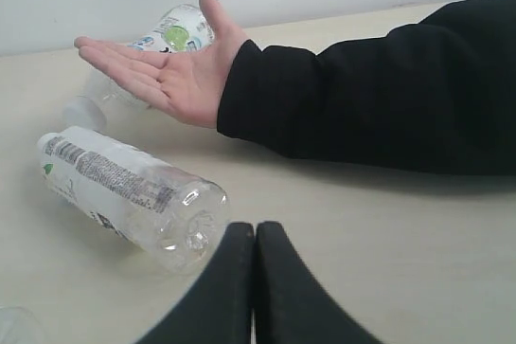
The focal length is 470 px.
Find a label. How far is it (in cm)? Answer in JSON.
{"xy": [93, 169], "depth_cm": 34.2}
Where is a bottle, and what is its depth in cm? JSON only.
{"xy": [170, 211], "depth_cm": 29.4}
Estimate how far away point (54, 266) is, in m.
0.364
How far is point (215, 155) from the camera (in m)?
0.441
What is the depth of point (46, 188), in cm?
44.5
